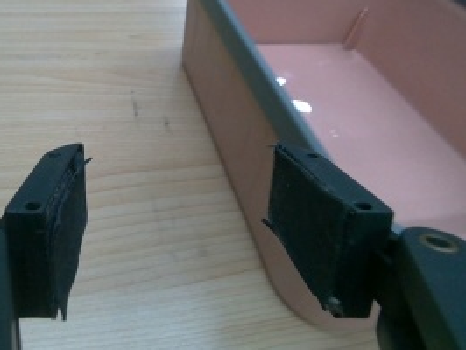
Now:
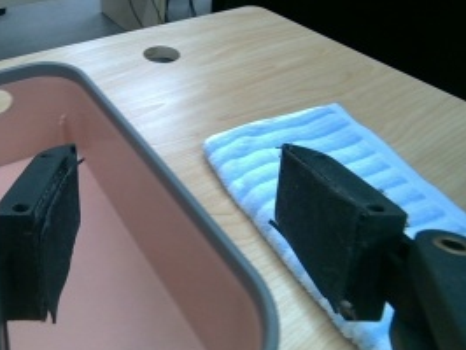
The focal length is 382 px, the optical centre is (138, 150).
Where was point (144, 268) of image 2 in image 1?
[450, 156]
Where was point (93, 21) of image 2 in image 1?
out of view
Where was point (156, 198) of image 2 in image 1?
out of view
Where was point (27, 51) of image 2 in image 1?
out of view
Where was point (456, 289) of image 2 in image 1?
on the gripper
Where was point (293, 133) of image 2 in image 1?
out of view
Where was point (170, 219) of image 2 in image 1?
out of view
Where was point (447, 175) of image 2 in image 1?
out of view
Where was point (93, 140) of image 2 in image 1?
[407, 34]
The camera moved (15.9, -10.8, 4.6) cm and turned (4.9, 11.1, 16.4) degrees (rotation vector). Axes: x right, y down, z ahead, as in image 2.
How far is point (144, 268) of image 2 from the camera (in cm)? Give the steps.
Match in image 1: (450, 156)
Lens distortion: small
Corrected for the turn = (450, 156) rotated by (-4.9, -11.1, -16.4) degrees = (337, 118)
Disparity in x = 337 - 144 = 193 px
Pixels from centre = 337 - 138 = 199 px
Depth = (focal length × move right - pixels from centre × move ahead) / disparity = (382 × 15.9 - 199 × 4.6) / 193 = (6073.8 - 915.4) / 193 = 5158.4 / 193 = 26.7 cm
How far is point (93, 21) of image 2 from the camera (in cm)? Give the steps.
Match in image 1: out of view, so can't triangulate
Depth by eye ≈ 198.8 cm
